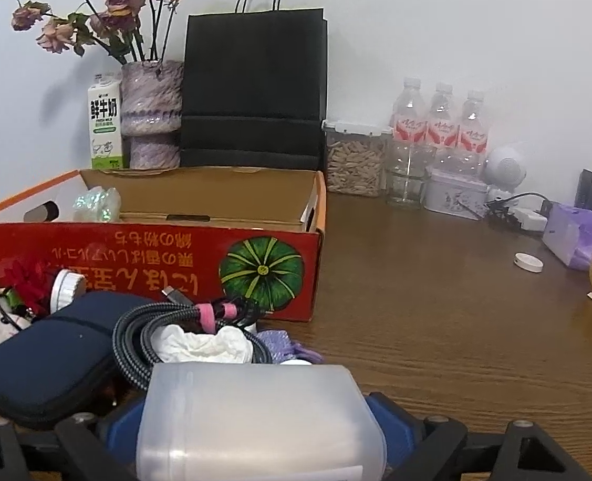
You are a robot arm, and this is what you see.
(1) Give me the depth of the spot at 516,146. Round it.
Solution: 0.70 metres.
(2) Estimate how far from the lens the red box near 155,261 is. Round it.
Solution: 0.27 metres.
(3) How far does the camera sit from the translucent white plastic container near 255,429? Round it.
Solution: 0.08 metres.
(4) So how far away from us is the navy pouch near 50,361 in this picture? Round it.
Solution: 0.16 metres.
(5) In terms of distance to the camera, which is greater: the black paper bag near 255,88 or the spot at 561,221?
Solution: The black paper bag near 255,88.
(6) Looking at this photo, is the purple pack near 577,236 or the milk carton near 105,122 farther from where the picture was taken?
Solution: The milk carton.
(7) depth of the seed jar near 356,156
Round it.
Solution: 0.66 metres.
